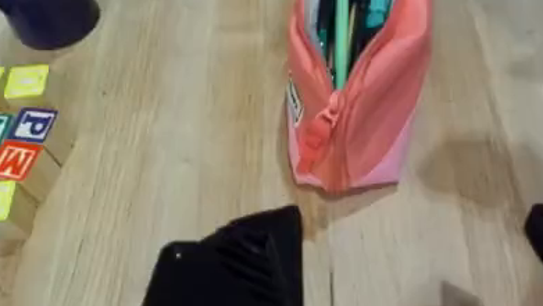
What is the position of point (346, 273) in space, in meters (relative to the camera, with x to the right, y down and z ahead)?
(0.049, 0.078, 0.323)

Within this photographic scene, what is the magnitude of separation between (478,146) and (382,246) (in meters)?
0.110

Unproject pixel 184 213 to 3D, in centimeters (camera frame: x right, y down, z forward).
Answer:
(-6.1, 4.3, 35.9)

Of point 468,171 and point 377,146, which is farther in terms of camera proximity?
point 468,171

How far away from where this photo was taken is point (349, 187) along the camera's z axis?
33.6 cm

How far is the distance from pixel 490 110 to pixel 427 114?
49mm

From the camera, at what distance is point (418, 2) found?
1.119ft

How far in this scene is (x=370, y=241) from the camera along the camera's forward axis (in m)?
0.334

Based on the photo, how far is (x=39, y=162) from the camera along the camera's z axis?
36.6 cm

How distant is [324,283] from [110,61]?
268 mm

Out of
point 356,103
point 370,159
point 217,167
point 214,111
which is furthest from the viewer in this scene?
point 214,111

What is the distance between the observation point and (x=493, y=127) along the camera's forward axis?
1.232ft

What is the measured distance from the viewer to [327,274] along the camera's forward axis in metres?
0.324

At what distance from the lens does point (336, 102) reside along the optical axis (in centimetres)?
29.3

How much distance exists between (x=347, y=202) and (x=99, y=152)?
193mm

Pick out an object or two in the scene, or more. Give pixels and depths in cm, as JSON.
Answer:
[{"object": "green pen", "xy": [343, 35], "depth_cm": 38.2}]

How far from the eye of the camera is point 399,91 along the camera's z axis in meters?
0.330

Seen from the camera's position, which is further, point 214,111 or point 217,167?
point 214,111
